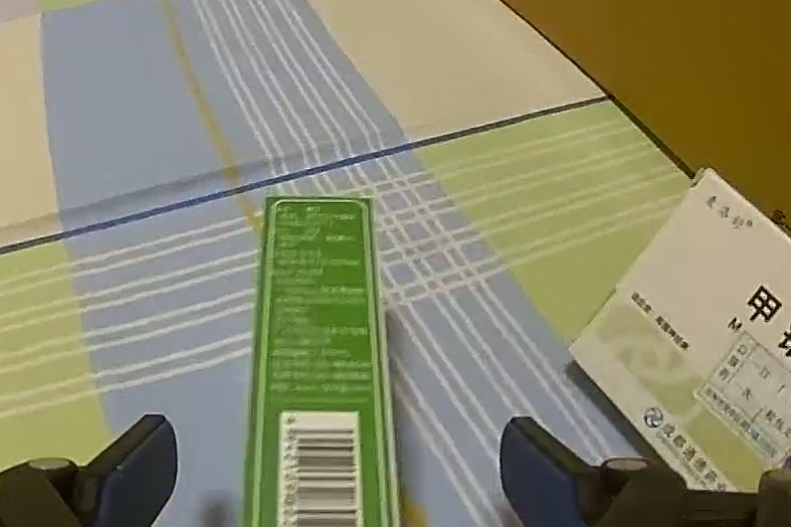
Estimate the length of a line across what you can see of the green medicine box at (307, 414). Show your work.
Physical size ≈ 2.9 cm
Endpoints: (248, 414), (391, 414)
Size in pixels = 391 − 248 = 143 px
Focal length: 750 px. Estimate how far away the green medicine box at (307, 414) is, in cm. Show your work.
Depth = focal length × physical size / size in pixels = 750 × 2.9 / 143 = 15.2 cm
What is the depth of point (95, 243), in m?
0.26
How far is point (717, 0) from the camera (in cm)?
25.9
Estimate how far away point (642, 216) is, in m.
0.29
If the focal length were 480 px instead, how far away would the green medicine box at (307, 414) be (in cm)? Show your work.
Depth = focal length × physical size / size in pixels = 480 × 2.9 / 143 = 9.7 cm
